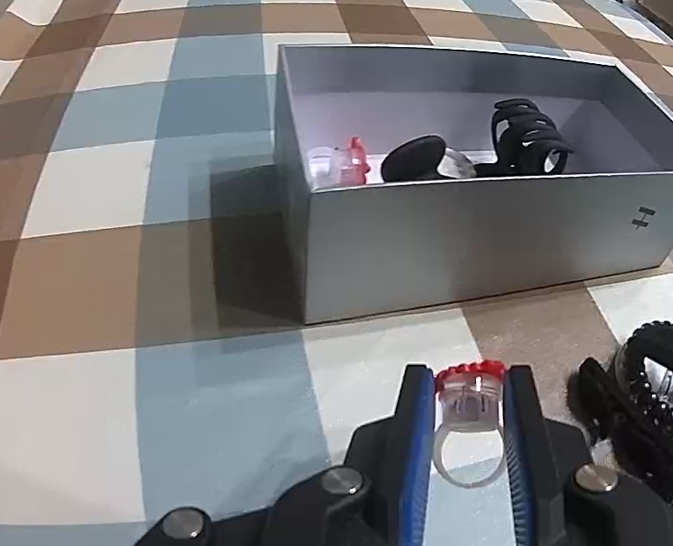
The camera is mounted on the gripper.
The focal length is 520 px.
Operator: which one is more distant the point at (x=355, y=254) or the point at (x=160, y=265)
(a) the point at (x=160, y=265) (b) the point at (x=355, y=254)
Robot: (a) the point at (x=160, y=265)
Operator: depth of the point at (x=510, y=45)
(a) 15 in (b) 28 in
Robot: (a) 15 in
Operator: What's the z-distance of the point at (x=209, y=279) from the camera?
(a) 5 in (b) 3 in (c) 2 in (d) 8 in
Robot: (d) 8 in
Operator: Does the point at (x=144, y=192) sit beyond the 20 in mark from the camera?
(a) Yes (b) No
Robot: (b) No
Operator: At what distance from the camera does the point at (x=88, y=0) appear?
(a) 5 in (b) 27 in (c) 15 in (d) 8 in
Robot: (c) 15 in
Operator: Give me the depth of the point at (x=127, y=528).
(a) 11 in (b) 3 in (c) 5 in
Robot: (c) 5 in
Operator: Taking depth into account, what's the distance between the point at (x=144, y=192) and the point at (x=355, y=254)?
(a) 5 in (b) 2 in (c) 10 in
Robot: (a) 5 in
